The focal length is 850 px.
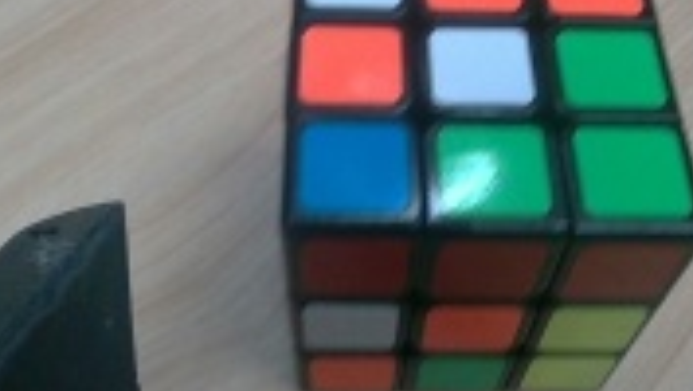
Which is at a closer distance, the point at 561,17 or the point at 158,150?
the point at 561,17

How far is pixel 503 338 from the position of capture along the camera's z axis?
13.4cm

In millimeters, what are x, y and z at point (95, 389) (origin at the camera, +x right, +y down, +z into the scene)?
(-26, 20, 86)

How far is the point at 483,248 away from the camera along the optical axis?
0.113 m

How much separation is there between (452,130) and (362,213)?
0.060 ft

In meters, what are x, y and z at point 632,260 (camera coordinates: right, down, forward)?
(0.039, 0.009, 0.115)

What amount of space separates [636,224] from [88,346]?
2.74 inches

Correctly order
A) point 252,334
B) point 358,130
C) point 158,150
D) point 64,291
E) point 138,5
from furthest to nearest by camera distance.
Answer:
1. point 138,5
2. point 158,150
3. point 252,334
4. point 358,130
5. point 64,291

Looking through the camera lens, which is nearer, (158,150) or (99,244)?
(99,244)

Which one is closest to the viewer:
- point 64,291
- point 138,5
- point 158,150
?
point 64,291

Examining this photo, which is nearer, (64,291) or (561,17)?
(64,291)

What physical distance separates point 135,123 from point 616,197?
0.114m

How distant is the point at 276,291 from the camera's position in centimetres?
16.6

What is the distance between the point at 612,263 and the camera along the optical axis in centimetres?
11.6

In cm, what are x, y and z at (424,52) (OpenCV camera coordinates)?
(1.1, -2.1, 12.5)

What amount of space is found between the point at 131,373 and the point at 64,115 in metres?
0.109

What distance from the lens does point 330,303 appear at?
0.409ft

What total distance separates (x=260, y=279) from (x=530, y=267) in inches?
2.62

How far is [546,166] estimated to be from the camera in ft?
0.374

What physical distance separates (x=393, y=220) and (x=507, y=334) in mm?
36

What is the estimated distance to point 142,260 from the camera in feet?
0.557

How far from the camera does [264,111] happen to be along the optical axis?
0.191 meters

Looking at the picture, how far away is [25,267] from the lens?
0.267 ft
